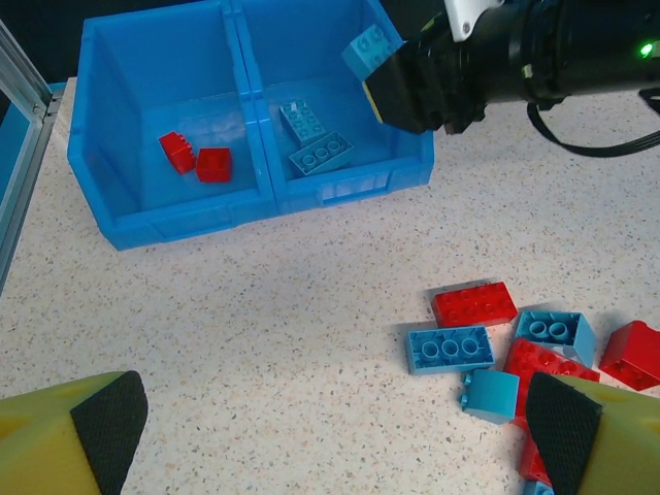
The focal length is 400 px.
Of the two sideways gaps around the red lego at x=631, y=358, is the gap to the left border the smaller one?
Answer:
no
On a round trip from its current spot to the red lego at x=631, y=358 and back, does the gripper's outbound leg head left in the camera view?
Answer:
no
